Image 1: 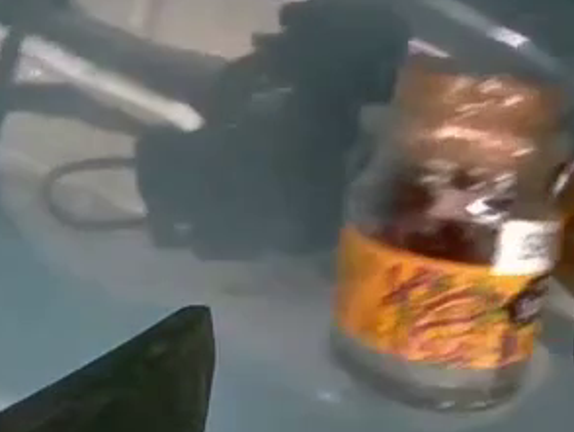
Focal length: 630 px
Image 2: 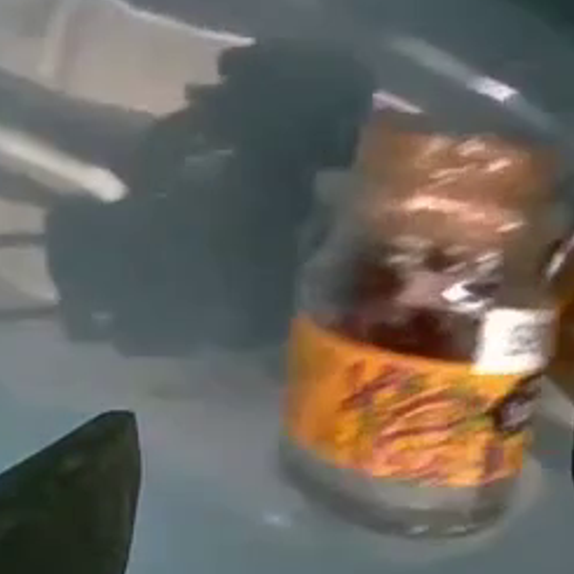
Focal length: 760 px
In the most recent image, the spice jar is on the right.
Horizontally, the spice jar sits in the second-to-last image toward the right.
